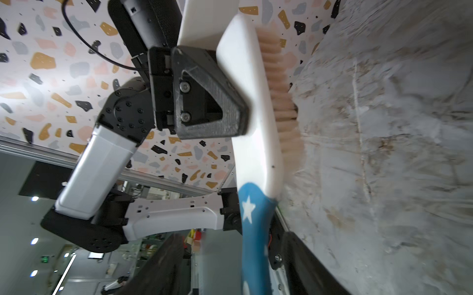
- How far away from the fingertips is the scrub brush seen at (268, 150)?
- 2.2 in, roughly.
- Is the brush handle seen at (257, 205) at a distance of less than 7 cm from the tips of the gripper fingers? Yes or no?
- yes
